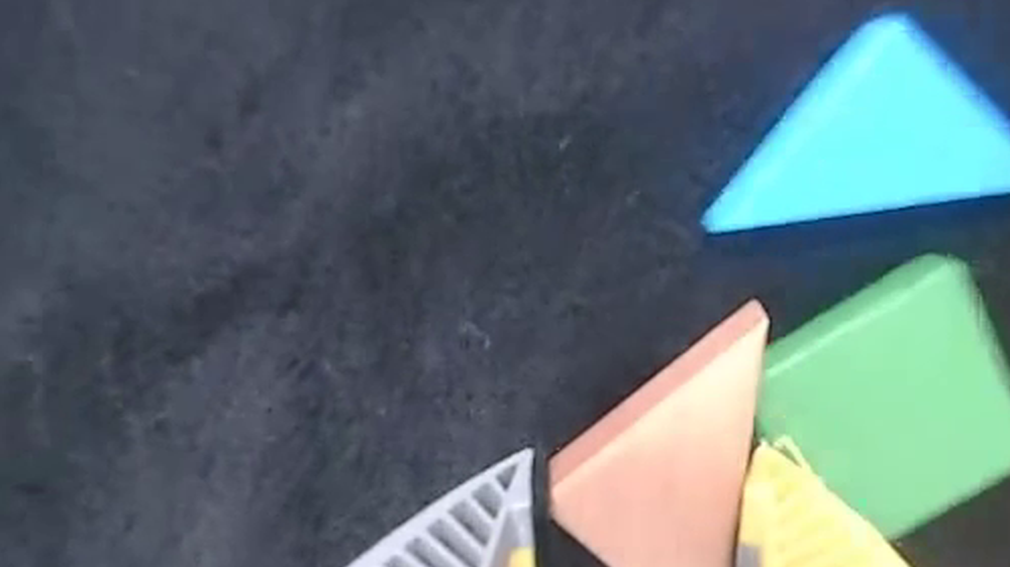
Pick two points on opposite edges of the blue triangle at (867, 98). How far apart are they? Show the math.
Real span ≈ 2.5 cm
Endpoints: (858, 29), (884, 211)
Apparent span = √((884 − 858)² + (211 − 29)²) = 184 px
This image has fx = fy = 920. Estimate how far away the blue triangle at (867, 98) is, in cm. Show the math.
Depth = focal length × real span ÷ apparent span = 920 × 2.5 ÷ 184 = 12.5 cm
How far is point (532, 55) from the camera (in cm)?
12.5
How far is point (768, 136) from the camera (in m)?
0.130
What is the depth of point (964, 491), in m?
0.140
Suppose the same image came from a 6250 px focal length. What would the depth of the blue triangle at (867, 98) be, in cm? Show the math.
Depth = focal length × real span ÷ apparent span = 6250 × 2.5 ÷ 184 = 84.9 cm
